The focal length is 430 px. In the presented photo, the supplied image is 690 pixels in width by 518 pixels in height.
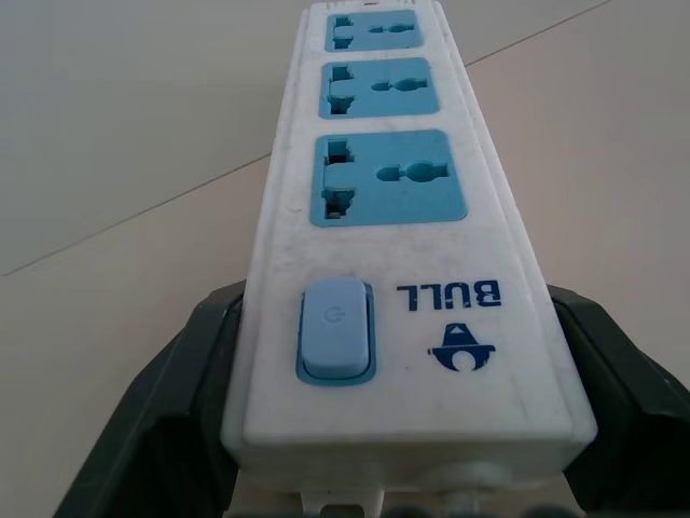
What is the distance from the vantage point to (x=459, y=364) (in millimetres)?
64

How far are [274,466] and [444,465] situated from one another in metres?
0.026

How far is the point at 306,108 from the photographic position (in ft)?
0.354

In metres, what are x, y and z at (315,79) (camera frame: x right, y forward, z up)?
(-0.008, 0.117, 0.050)

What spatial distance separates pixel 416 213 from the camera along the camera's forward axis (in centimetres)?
7.9

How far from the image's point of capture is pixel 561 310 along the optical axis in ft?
0.238

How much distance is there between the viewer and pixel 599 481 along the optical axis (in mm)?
59

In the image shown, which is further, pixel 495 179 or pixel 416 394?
pixel 495 179

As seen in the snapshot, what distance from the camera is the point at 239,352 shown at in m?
0.068

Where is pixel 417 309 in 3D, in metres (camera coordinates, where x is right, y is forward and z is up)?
(0.012, 0.069, -0.008)

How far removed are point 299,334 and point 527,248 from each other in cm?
4.3

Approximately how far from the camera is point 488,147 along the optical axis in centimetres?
9.5

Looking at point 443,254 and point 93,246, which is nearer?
point 443,254

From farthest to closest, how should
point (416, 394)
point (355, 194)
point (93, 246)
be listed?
point (93, 246) > point (355, 194) > point (416, 394)

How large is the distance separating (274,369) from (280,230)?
1.07 inches

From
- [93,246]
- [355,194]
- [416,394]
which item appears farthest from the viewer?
[93,246]

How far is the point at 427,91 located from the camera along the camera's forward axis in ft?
0.361

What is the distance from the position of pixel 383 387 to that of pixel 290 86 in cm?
8.8

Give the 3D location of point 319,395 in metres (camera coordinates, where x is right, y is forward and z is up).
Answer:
(-0.004, 0.063, -0.020)

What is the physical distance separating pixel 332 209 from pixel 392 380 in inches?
1.44

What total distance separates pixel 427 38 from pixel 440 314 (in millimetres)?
95

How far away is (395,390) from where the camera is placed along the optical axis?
0.205 feet

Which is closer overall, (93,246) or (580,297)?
(580,297)
